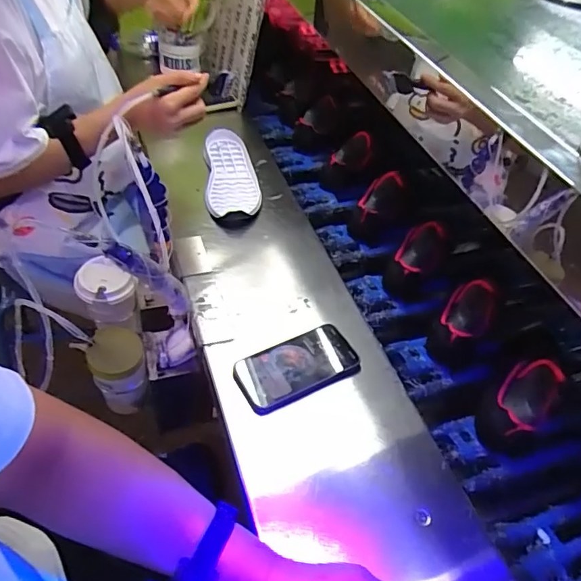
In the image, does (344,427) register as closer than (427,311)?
No

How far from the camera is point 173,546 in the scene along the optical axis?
1.433ft

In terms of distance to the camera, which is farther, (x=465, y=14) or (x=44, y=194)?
(x=465, y=14)

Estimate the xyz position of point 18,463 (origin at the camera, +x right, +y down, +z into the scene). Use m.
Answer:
(-0.226, 0.144, 0.417)

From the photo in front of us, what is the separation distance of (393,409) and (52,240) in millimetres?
644

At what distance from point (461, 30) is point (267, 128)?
19.51 inches

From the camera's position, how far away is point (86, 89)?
2.662 ft

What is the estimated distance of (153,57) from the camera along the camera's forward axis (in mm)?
1361

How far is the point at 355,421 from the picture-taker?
4.110ft

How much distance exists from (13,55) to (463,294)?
2.239 ft

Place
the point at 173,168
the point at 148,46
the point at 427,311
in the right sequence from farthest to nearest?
the point at 148,46
the point at 173,168
the point at 427,311

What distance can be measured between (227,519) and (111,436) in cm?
13.3

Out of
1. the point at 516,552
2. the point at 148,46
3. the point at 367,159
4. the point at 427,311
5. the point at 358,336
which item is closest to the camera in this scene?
the point at 516,552

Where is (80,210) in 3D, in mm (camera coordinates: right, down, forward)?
(-362, -138, 869)

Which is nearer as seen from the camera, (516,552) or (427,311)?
(516,552)

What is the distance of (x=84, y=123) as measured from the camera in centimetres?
72.2

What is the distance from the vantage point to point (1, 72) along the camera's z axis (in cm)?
62.0

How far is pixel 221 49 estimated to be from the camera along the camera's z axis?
1.34 meters

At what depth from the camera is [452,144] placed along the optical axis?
1.06 m

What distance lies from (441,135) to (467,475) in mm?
734

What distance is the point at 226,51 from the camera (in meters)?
1.27

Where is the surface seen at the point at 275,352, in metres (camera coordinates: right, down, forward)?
(-0.020, 0.086, 0.683)

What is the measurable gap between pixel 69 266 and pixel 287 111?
690 mm
